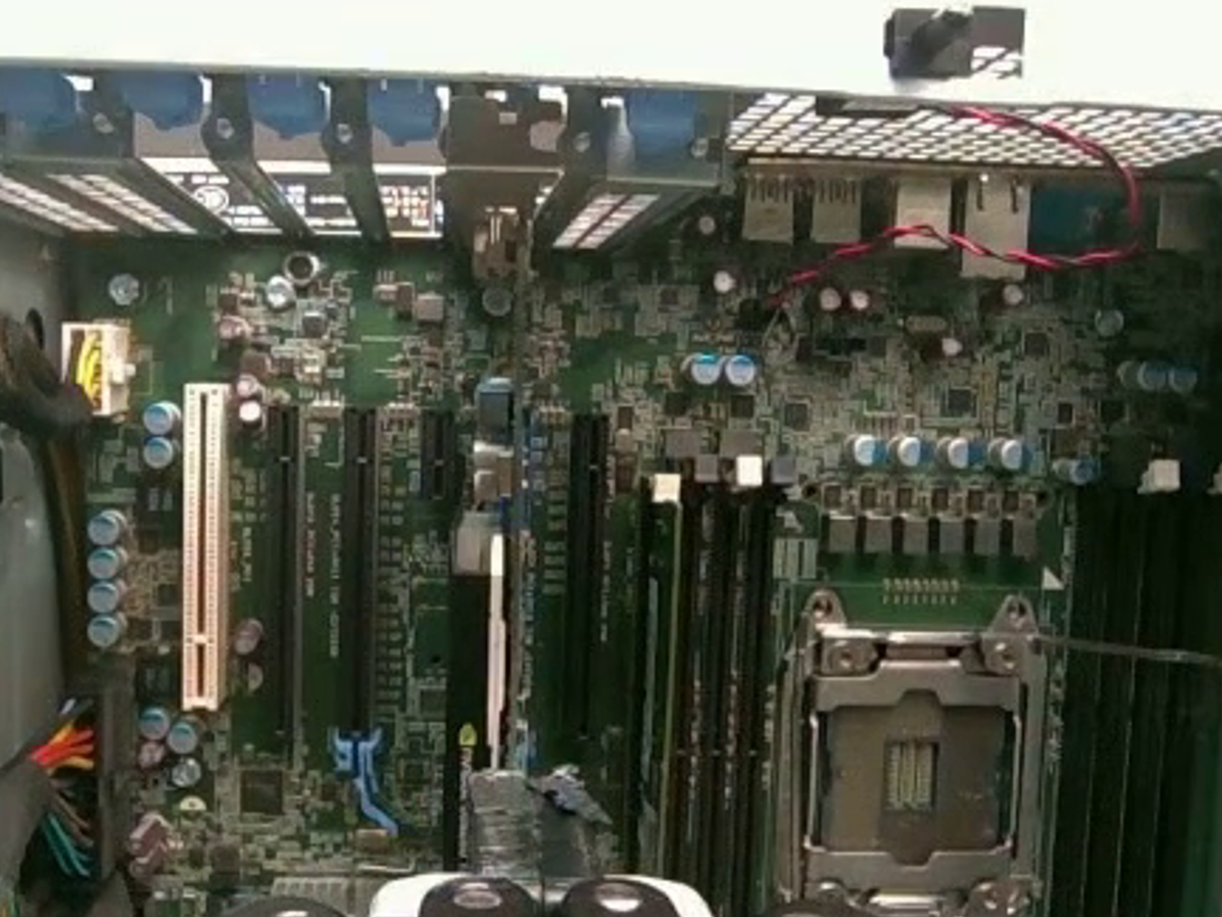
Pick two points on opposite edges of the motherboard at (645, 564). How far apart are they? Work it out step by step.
Real size ≈ 27.4 cm
Opposite edges: (90, 537), (1079, 586)
Size in the image = √((1079 − 90)² + (586 − 537)²) = 990 px
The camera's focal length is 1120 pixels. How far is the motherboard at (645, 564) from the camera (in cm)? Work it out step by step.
Distance from the camera = focal length × real size ÷ size in the image = 1120 × 27.4 ÷ 990 = 31.0 cm
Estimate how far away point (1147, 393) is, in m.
0.309
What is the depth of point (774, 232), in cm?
28.7
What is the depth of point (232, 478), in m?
0.301
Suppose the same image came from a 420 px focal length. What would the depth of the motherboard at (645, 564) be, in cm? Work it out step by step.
Distance from the camera = focal length × real size ÷ size in the image = 420 × 27.4 ÷ 990 = 11.6 cm
